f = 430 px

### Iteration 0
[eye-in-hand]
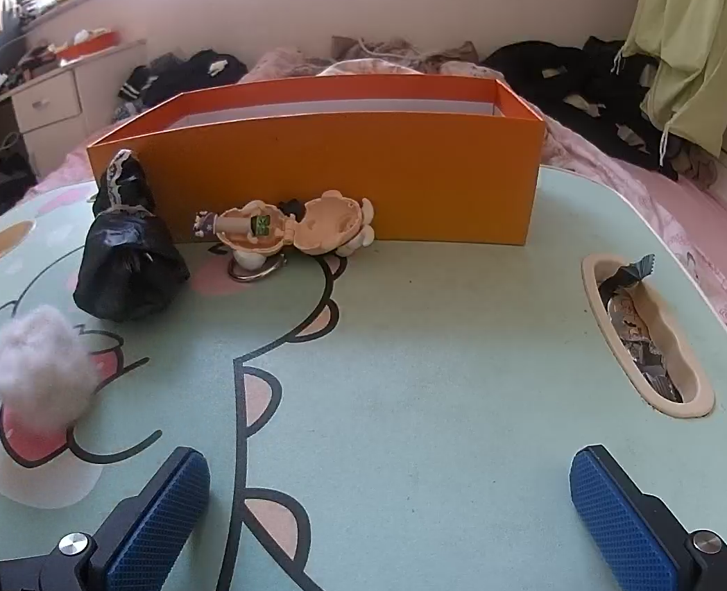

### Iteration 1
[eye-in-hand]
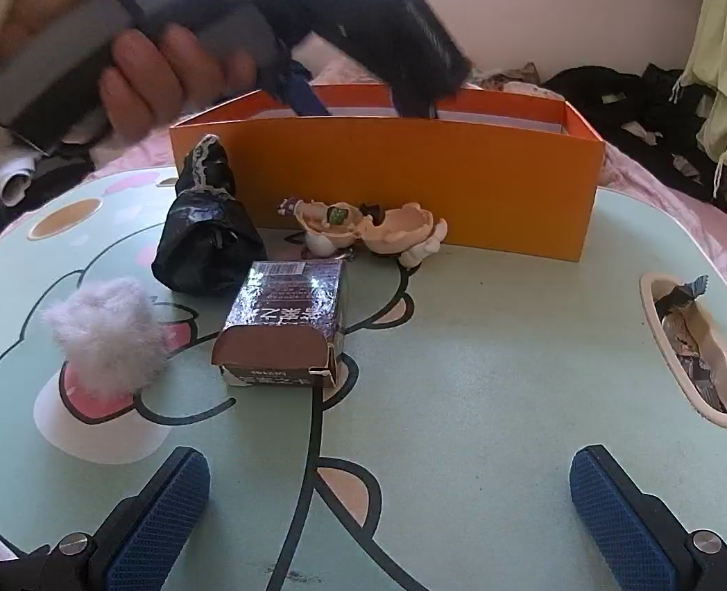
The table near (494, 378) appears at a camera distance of 15.4 centimetres.
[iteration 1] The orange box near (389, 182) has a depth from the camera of 21.9 centimetres.
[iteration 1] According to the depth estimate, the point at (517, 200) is 20.8 centimetres from the camera.
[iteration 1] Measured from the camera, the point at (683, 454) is 11.8 centimetres away.
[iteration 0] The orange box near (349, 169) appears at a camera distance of 19.7 centimetres.
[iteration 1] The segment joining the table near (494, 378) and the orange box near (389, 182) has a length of 11.8 centimetres.
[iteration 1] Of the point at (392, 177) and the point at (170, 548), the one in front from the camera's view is the point at (170, 548).
